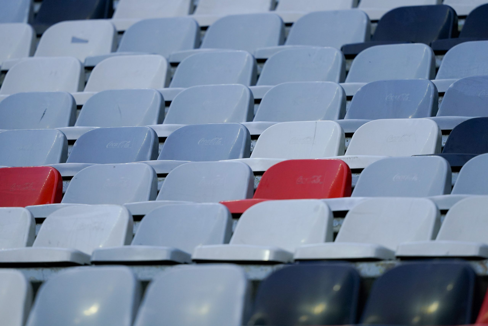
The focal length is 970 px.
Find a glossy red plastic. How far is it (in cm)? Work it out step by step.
Location: (299, 183)
Edge pixels: (220, 202), (350, 172)
Span in the image = sqrt((350 - 220)**2 + (202 - 172)**2) = 133 px
Real span ~ 53.4 cm
Distance from the camera = focal length * real span / span in the image = 970 * 53.4 / 133 = 389.5 cm
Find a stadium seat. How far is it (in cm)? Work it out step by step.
Location: (377, 230)
Edge pixels: (294, 257), (437, 209)
Span in the image = sqrt((437 - 294)**2 + (257 - 209)**2) = 151 px
Real span ~ 50.4 cm
Distance from the camera = focal length * real span / span in the image = 970 * 50.4 / 151 = 323.8 cm
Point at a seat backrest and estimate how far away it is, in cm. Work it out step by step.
Location: (284, 224)
Edge pixels: (233, 230), (332, 219)
Span in the image = sqrt((332 - 233)**2 + (230 - 219)**2) = 100 px
Real span ~ 34.8 cm
Distance from the camera = focal length * real span / span in the image = 970 * 34.8 / 100 = 337.6 cm
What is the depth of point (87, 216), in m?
3.71
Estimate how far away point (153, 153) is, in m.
4.55
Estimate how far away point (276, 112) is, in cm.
479.2
